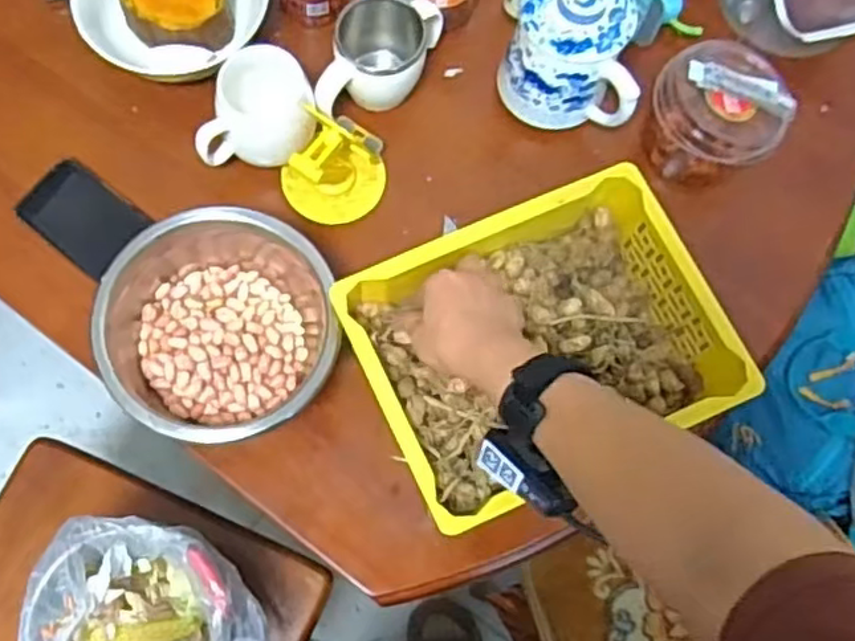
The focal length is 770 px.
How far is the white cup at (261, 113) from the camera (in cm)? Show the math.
Endpoints: (259, 43), (259, 168)
Real size ≈ 11.6 cm
Size in pixels = 168 - 43 = 125 px
Depth = focal length × real size / size in pixels = 770 × 11.6 / 125 = 71.5 cm
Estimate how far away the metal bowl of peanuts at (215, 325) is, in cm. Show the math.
Endpoints: (90, 327), (339, 327)
Real size ≈ 21.3 cm
Size in pixels = 339 - 90 = 249 px
Depth = focal length × real size / size in pixels = 770 × 21.3 / 249 = 65.9 cm
